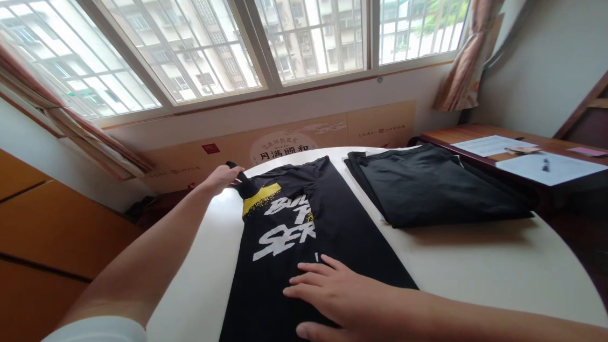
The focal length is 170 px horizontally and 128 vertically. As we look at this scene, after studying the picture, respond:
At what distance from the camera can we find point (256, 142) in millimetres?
1372

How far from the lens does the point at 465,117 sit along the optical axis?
1.51 metres

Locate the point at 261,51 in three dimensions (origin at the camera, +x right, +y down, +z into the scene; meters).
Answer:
(-0.257, -0.972, 1.007)

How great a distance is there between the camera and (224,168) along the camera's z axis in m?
0.45

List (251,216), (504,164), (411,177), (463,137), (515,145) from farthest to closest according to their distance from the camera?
(463,137), (515,145), (504,164), (251,216), (411,177)

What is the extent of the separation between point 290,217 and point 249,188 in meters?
0.18

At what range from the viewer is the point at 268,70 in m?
1.07

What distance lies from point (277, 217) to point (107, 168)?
149.0 cm

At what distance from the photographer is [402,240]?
312 mm

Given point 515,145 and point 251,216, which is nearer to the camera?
point 251,216

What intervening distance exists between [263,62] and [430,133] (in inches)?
54.46

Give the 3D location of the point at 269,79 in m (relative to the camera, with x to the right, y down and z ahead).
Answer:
(-0.228, -0.801, 1.091)

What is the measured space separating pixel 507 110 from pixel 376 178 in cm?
170.3

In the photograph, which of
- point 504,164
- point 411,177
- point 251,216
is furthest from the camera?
point 504,164

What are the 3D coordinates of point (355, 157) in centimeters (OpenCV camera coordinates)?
(16.9, -6.1, 56.0)

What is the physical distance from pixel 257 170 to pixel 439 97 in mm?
1638

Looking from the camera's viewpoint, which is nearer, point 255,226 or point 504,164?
point 255,226

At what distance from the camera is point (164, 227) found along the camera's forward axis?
290 millimetres

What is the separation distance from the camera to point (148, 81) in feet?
3.38

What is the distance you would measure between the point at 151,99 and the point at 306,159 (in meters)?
1.71

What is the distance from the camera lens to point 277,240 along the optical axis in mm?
377

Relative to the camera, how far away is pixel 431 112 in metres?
1.45
